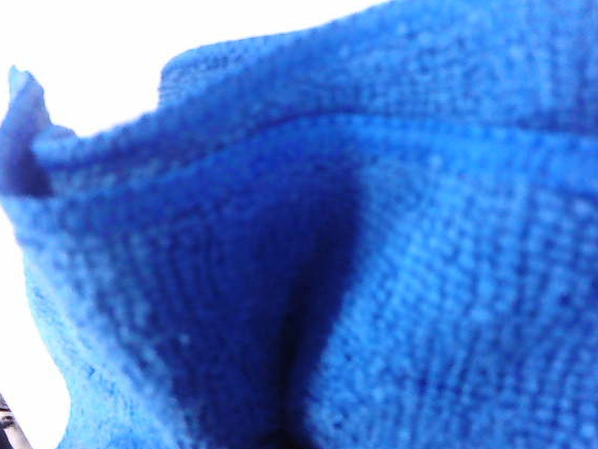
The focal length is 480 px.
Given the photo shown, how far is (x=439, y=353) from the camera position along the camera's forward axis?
0.06m

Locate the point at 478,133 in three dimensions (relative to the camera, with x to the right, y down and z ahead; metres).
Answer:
(0.023, -0.011, 0.061)

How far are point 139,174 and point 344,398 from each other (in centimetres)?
4.2

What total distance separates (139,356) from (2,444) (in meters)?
1.61

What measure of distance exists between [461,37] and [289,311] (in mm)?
45

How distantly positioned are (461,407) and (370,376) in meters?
0.01

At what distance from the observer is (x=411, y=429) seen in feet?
0.22

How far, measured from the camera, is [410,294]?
0.210 ft

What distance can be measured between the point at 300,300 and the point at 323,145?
2.4 cm

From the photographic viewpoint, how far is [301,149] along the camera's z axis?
6.4 centimetres

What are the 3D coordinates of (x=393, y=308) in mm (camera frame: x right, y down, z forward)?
(13, 11, 65)

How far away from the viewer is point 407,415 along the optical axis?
0.221 feet

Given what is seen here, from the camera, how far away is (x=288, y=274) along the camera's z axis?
0.235 ft

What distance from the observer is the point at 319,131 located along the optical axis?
0.06 m

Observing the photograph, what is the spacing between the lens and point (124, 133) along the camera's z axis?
57 millimetres

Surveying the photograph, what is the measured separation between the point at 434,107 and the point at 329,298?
3.0 centimetres

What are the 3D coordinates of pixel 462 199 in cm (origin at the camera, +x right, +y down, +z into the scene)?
(2.1, -0.3, 6.1)

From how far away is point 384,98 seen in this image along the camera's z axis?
63 millimetres
